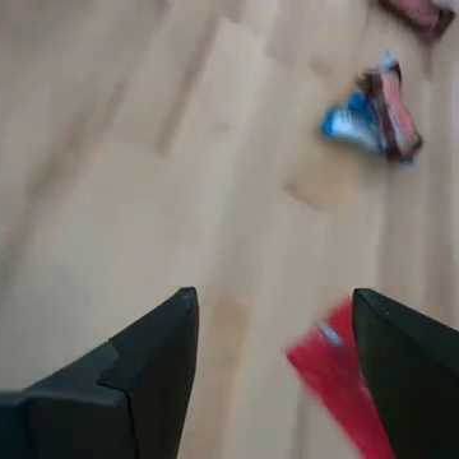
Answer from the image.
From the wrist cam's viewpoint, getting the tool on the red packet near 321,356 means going down.
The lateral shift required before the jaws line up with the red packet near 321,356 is 4 centimeters right.
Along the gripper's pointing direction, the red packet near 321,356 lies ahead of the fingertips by 13 centimeters.
